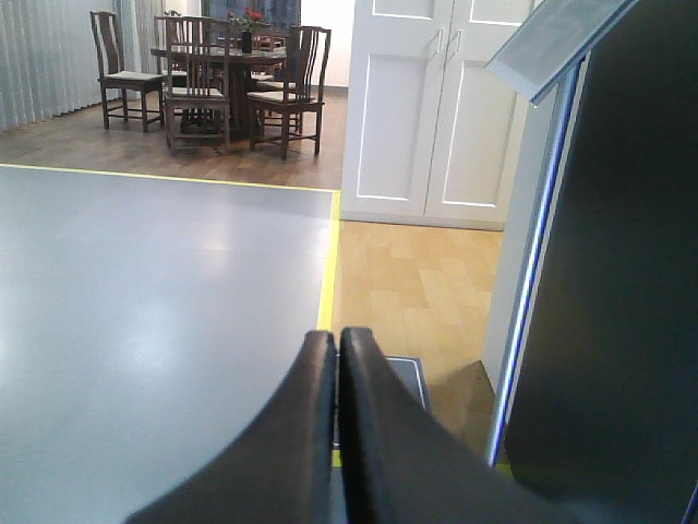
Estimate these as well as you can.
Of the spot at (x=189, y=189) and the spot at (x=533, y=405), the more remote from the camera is the spot at (x=189, y=189).
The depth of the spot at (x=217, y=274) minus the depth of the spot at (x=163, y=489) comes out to 1.1 m.
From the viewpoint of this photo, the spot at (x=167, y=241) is 2.6 m away.
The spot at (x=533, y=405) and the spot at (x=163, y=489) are 0.9 m apart.
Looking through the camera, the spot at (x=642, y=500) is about 0.8 m away.
